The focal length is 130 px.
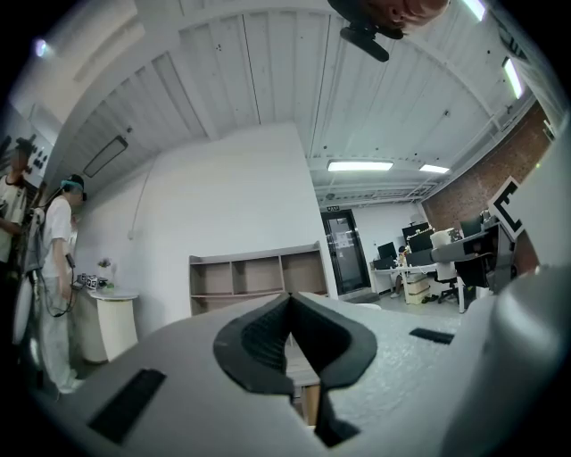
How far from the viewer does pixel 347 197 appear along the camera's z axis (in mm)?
3844

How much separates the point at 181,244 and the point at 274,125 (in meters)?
1.661

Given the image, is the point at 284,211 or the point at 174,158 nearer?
the point at 284,211

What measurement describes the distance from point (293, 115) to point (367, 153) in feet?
5.297

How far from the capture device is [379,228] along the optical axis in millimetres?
3873

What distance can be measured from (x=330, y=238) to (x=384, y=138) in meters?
2.848

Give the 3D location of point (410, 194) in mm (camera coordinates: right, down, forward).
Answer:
(4407, -1144, 3721)

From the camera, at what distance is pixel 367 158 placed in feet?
7.538

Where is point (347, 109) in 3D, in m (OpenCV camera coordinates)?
(0.805, -1.555, 1.363)

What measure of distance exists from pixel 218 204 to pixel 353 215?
4034mm

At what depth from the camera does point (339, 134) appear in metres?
1.760

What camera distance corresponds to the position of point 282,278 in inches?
29.79

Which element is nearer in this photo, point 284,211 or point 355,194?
point 284,211

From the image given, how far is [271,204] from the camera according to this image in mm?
1067

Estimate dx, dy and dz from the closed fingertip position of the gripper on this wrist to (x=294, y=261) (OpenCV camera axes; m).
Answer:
(0.048, 0.190, 0.809)

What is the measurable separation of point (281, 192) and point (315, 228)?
41.5 centimetres

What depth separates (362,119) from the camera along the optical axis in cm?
149.6

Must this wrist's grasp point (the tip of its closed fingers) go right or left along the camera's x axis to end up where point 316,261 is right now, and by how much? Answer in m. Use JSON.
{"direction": "right", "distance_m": 0.200}

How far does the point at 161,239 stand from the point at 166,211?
290 mm

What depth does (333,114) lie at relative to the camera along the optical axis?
144.7 centimetres

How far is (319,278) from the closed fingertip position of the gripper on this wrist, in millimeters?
857

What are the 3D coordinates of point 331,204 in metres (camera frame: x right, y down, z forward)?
(1.195, -0.575, 3.482)

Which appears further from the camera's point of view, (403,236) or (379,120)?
(403,236)

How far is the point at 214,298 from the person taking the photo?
0.818 metres

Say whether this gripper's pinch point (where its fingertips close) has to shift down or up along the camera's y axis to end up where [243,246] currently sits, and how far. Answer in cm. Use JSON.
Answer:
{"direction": "down", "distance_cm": 9.8}

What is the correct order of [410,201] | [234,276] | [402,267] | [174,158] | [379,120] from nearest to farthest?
[234,276], [174,158], [379,120], [402,267], [410,201]

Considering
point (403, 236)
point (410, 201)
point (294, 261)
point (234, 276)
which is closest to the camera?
point (234, 276)
